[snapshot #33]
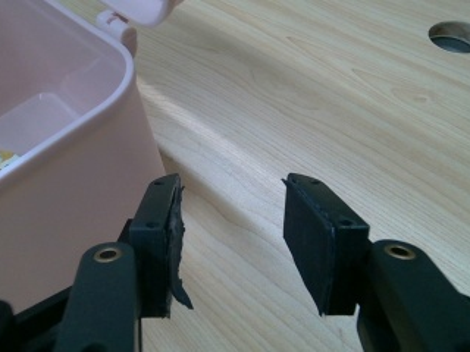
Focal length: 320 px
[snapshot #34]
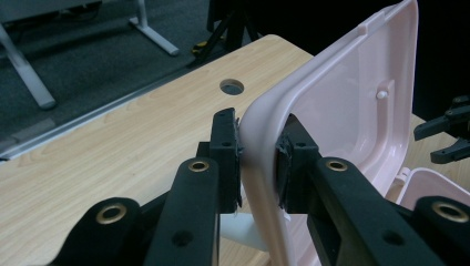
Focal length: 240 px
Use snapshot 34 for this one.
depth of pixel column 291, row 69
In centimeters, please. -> ~54.9cm
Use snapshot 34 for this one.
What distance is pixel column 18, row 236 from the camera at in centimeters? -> ~27.1cm
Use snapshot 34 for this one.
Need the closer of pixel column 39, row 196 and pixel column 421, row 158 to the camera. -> pixel column 39, row 196
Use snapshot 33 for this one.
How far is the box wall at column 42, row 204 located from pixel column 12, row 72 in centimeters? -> ~21.9cm
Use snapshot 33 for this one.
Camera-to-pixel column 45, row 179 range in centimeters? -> ~11.0cm
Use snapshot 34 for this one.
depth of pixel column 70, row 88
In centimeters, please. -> ~127.1cm
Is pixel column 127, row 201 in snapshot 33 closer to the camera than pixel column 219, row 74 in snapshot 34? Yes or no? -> yes
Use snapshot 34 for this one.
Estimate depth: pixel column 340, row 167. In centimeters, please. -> ~7.5cm
